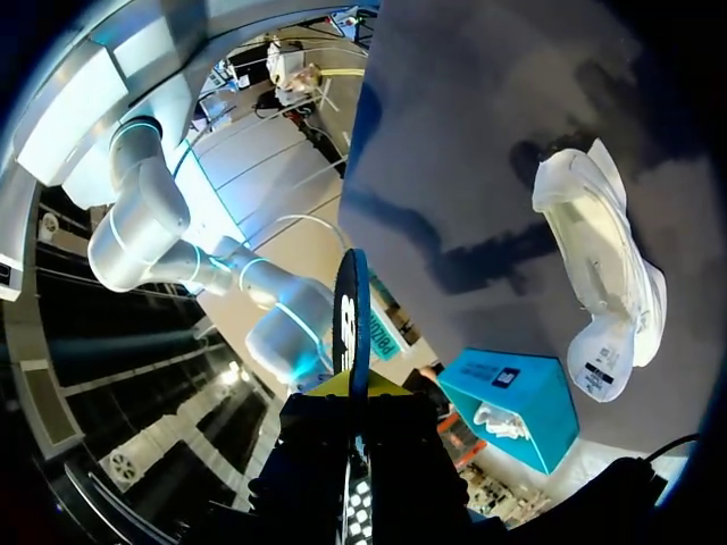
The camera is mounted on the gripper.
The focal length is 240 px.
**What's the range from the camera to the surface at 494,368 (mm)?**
The depth is 478 mm.

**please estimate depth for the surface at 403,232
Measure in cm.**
Close to 59.2 cm.

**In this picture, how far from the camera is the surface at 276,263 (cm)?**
Somewhere near 200.0 cm.

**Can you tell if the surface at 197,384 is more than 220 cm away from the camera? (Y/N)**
Y.

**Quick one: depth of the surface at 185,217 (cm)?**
The surface at 185,217 sits about 26.7 cm away.

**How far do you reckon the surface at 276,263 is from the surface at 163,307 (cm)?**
546.4 cm

